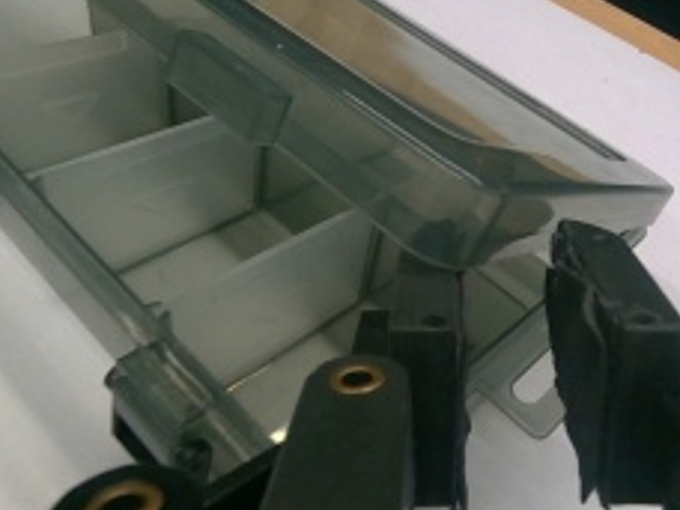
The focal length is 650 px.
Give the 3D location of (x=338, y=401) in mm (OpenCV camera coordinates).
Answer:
(0, 14, 66)

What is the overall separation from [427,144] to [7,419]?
12.3cm

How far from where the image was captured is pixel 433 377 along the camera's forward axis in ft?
0.243

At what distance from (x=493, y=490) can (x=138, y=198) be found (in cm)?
11.7

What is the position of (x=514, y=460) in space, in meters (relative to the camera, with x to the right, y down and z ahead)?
(0.045, 0.053, 0.164)

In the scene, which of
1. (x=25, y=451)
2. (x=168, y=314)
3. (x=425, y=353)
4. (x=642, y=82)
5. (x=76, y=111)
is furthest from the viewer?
(x=642, y=82)

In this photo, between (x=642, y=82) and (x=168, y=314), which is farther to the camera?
(x=642, y=82)

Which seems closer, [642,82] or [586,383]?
[586,383]

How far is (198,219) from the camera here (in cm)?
20.0

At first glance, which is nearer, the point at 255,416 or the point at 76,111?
the point at 255,416

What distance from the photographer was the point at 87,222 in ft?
0.566

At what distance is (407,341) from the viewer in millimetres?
73

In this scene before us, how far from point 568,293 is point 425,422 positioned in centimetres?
2.8

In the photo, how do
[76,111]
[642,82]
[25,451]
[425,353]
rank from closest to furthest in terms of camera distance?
[425,353] → [25,451] → [76,111] → [642,82]

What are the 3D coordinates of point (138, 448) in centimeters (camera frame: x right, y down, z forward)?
(-4.1, 4.1, 14.7)

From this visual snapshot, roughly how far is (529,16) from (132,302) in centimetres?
30.6

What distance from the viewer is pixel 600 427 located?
7.5cm

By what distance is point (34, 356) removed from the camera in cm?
17.2

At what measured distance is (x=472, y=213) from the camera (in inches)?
3.40

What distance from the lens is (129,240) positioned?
0.614ft

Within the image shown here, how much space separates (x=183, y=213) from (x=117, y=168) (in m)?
0.029

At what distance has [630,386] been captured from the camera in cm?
7.1

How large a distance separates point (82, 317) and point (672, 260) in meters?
0.194
